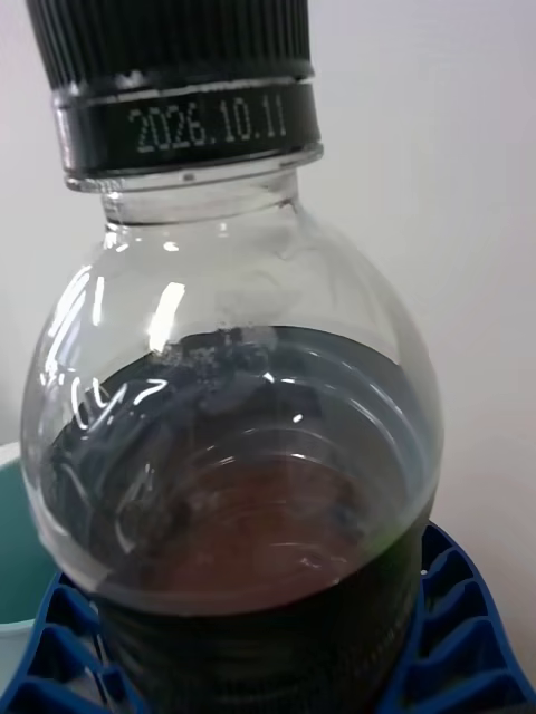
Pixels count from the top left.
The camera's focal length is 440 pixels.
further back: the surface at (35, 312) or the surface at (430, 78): the surface at (35, 312)
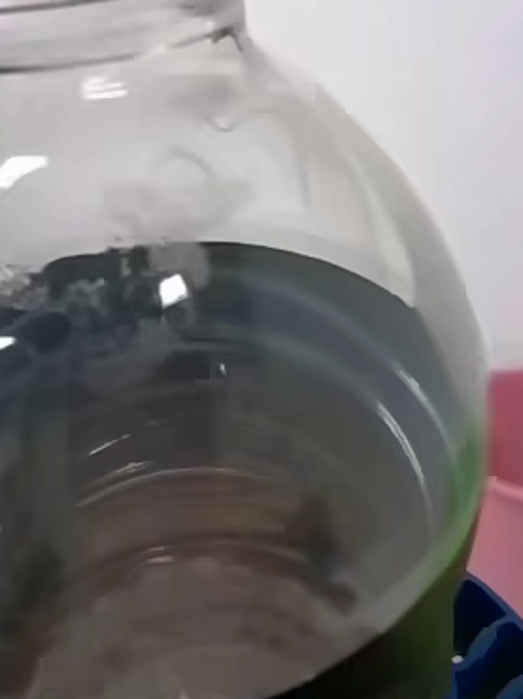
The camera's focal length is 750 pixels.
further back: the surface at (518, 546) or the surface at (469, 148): the surface at (469, 148)
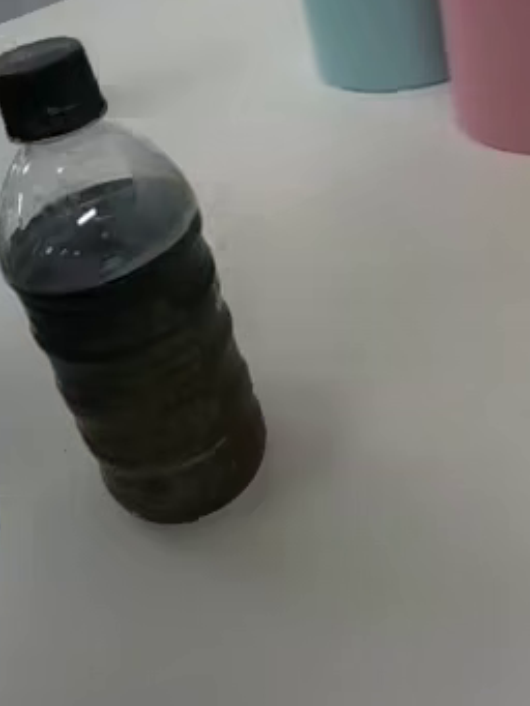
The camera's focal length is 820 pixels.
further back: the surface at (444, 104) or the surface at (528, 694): the surface at (444, 104)
